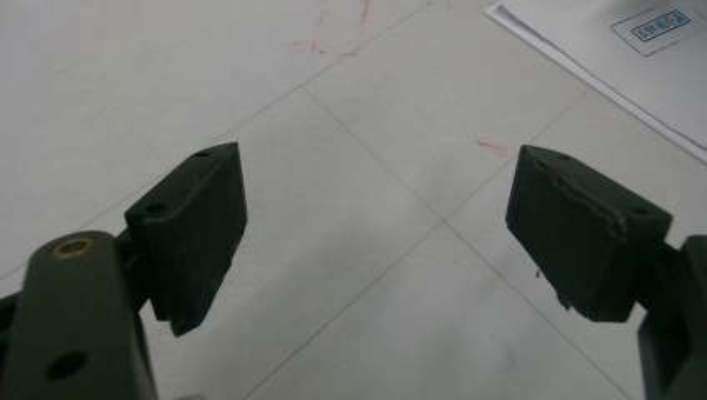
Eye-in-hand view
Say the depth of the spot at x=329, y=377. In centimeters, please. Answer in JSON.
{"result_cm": 11.9}
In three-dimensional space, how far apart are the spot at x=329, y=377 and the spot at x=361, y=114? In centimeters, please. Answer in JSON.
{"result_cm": 10.8}
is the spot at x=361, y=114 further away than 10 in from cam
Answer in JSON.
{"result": false}
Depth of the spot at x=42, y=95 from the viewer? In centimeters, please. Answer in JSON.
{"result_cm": 17.2}
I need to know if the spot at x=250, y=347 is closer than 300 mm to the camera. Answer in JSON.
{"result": true}
